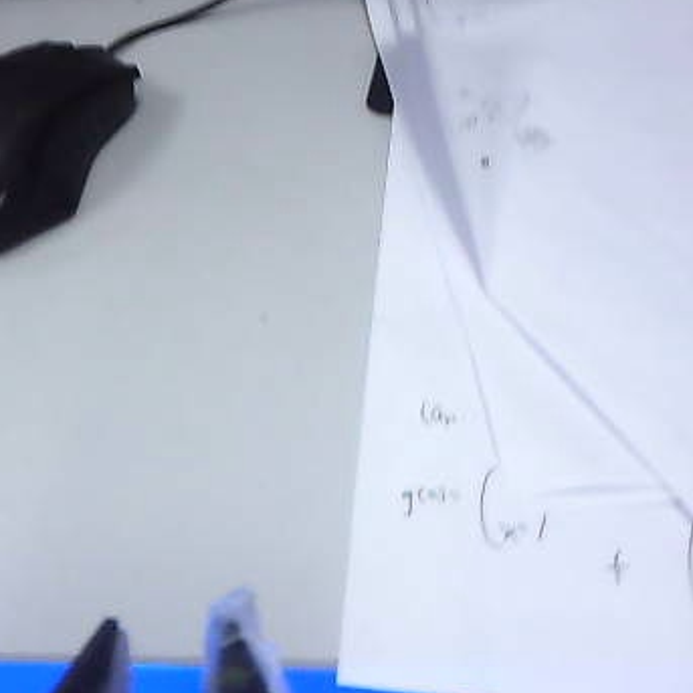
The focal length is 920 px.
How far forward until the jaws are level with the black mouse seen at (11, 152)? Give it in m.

0.224 meters.

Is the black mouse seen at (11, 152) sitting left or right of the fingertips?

Left!

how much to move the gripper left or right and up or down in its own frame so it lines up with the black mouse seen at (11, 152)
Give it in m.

Left 0.078 meters, down 0.045 meters.

